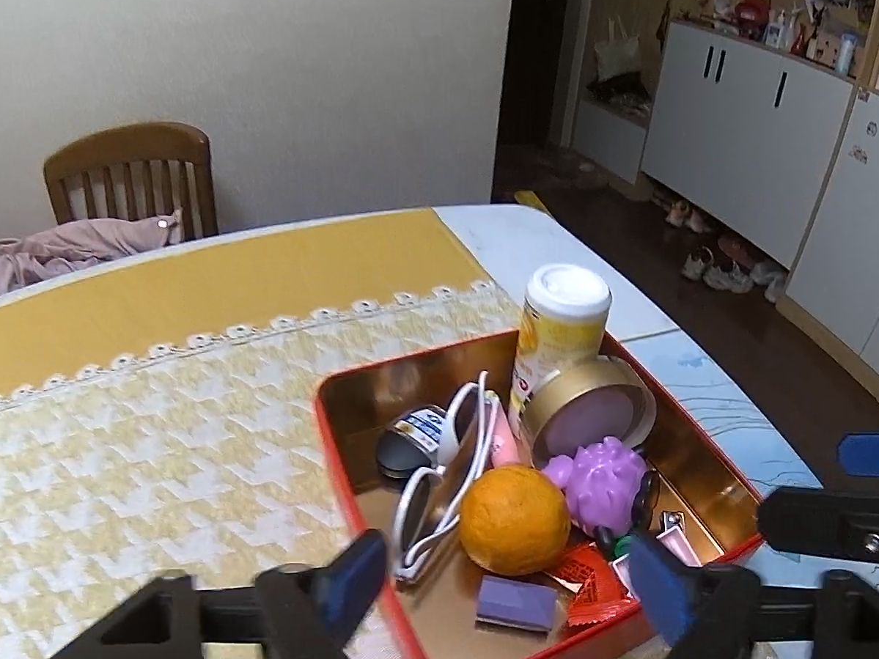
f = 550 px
Query: How long is the gold-lidded tin at (600, 398) in actual size? In millimetres, please. Format: JSON
Result: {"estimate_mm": 73}
Query: Give your best guess for how wide the gold-lidded tin at (600, 398) is. In millimetres, please. Format: JSON
Result: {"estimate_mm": 44}
Query: What distance is the small purple block at (511, 603) from the camera at? In millimetres, please. Format: JSON
Result: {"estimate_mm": 248}
